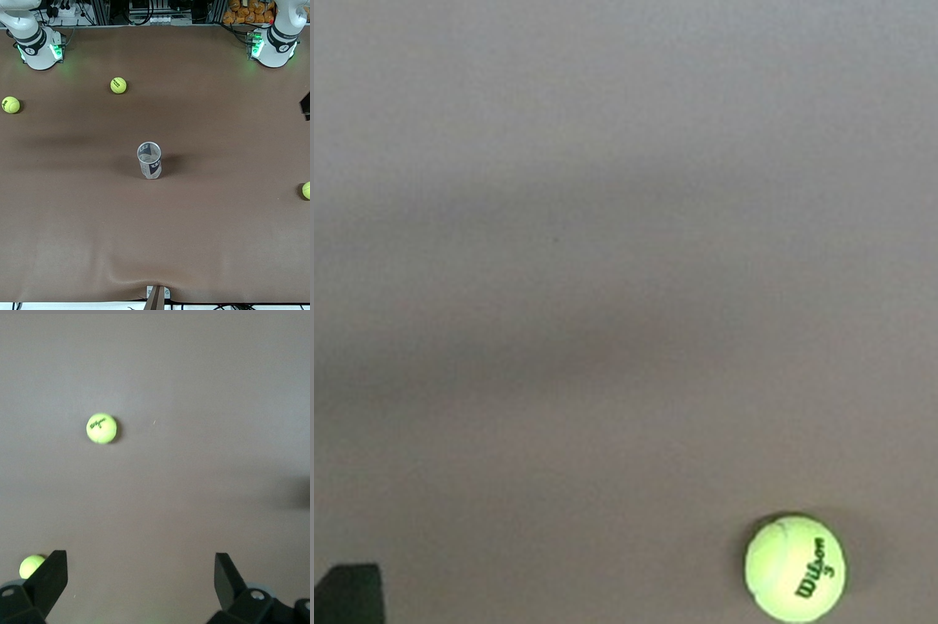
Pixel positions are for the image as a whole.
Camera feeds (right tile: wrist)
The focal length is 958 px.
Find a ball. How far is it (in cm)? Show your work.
Location: (791, 565)
Opposite edges: (744, 569), (845, 569)
Size in pixels = 845 - 744 = 101 px
Physical size: about 6.8 cm
Depth = focal length * physical size / size in pixels = 958 * 6.8 / 101 = 64.5 cm
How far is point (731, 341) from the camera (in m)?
0.651
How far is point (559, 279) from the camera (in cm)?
64.1
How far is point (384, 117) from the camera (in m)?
0.617
